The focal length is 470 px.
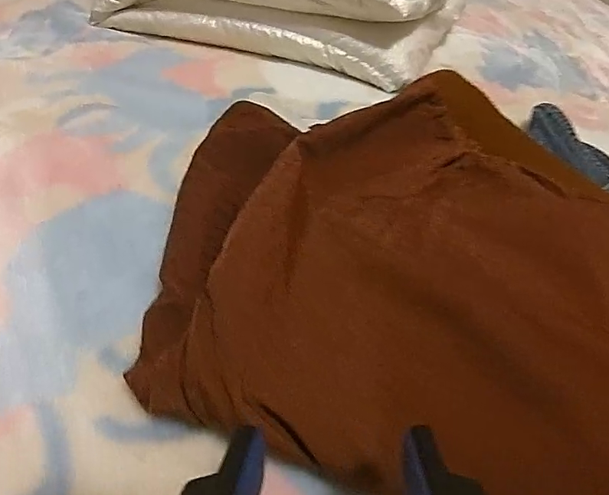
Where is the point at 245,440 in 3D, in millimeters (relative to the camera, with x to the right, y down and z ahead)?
(-15, 46, 107)

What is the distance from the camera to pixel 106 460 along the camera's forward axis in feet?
0.543

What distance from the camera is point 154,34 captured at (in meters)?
0.399

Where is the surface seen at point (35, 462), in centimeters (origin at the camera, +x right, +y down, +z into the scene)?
(-11.3, 8.3, 15.7)

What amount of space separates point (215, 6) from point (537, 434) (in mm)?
400

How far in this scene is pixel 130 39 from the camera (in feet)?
1.271

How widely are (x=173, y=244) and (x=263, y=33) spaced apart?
25.3cm

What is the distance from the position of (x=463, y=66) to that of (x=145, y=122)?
13.51 inches

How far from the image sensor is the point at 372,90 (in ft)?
1.277

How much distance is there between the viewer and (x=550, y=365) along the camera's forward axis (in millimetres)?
176

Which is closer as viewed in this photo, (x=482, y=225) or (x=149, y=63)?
(x=482, y=225)

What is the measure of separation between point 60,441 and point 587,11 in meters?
1.249

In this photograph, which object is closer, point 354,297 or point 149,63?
point 354,297

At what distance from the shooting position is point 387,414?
6.66 inches

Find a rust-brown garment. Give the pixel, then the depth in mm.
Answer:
[462, 326], 186 mm

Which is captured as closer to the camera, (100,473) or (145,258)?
(100,473)

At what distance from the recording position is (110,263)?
0.748 ft

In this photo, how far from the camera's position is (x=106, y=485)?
0.521 ft
